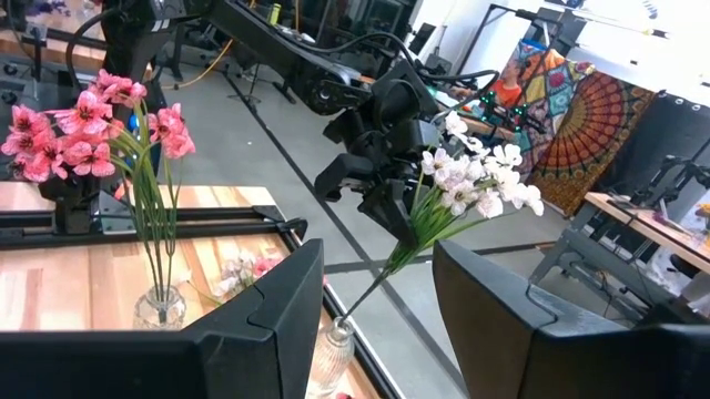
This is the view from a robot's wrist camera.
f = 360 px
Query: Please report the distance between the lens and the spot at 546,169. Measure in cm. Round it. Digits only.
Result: 484
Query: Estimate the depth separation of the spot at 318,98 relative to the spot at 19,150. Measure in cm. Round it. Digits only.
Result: 15
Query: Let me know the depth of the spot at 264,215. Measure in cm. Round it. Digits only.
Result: 81
